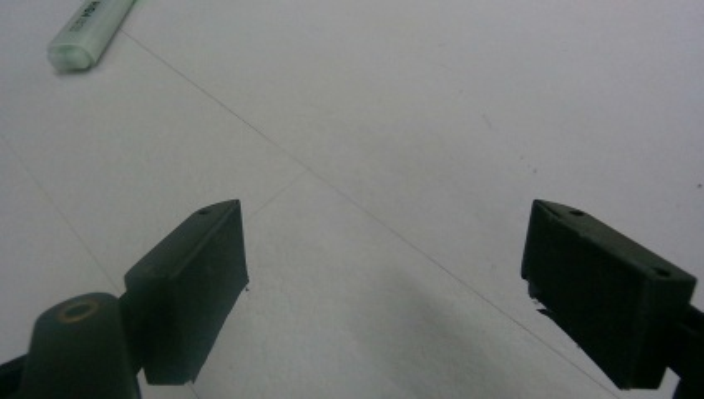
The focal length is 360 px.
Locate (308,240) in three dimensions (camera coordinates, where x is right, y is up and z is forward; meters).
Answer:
(-0.019, -0.018, 0.157)

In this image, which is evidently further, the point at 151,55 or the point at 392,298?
the point at 151,55

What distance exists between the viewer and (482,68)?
219 millimetres

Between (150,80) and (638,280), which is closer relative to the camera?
(638,280)

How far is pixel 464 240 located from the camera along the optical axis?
156 millimetres

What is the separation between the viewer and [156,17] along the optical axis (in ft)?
0.837

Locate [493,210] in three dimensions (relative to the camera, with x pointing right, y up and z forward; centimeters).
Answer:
(6.5, -0.5, 16.5)

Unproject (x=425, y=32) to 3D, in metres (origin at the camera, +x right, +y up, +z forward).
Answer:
(0.050, 0.112, 0.241)

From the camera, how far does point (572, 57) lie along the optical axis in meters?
0.225

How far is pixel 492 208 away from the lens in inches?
6.50

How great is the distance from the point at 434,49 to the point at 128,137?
7.36 inches

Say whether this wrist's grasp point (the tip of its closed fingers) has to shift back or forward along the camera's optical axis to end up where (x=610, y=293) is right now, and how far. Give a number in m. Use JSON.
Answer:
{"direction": "back", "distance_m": 0.041}

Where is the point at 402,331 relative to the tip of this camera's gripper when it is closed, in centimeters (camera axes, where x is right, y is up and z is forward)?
(1.0, -4.3, 2.3)

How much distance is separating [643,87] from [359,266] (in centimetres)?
20.2

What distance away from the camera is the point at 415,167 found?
0.178 metres

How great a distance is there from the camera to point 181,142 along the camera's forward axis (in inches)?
7.41

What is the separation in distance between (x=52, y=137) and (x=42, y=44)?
9.8 centimetres

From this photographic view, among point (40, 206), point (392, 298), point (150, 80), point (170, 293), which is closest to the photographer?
point (170, 293)

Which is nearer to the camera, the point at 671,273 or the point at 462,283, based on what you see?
the point at 671,273

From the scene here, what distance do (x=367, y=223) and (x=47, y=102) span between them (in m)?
0.199

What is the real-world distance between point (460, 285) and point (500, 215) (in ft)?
0.132

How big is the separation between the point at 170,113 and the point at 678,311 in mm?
219

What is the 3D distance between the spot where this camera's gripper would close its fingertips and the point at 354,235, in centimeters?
4.7

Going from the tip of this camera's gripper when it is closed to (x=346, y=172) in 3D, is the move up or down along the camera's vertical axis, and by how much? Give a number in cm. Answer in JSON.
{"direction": "up", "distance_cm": 2.0}

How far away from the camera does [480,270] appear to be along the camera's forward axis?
149 millimetres

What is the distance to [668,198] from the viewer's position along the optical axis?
0.551 feet

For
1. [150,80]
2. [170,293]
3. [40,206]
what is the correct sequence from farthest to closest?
[150,80], [40,206], [170,293]
